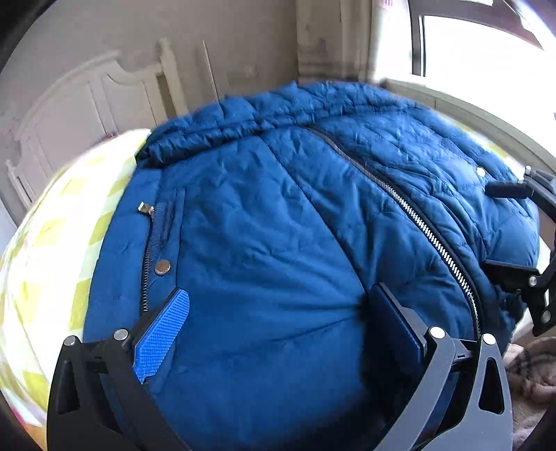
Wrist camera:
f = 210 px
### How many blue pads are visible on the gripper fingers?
There is one blue pad visible.

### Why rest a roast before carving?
So it keeps more of its juices

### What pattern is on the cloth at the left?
Pale yellow and white checks

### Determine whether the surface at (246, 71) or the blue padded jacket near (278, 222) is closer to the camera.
The blue padded jacket near (278, 222).

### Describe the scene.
A large piece of shiny, dark blue padded fabric with zippers is spread out in a bedroom-like space. Black gripper parts reach in from the bottom and right edges. A white headboard-like panel, a grey wall and a bright window are behind it.

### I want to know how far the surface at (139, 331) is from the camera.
Approx. 66 millimetres.

